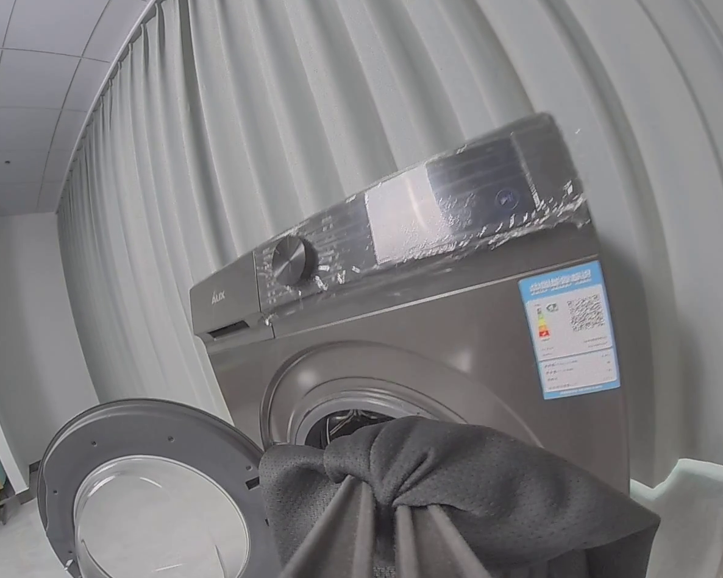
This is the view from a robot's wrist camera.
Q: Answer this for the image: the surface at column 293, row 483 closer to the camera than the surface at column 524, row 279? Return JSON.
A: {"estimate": true}
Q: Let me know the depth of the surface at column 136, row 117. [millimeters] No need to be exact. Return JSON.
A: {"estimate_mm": 1609}
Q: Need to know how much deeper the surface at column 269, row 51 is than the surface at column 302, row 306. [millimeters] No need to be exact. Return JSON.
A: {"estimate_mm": 626}
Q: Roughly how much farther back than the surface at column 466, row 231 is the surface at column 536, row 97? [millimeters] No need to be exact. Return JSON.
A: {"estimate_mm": 413}
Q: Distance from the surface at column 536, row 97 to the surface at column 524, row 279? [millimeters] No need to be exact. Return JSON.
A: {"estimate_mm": 713}
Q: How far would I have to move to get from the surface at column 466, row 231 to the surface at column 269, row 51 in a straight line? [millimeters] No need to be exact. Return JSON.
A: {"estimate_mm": 1205}
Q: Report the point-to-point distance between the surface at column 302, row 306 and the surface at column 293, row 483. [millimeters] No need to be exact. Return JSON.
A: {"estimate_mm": 293}
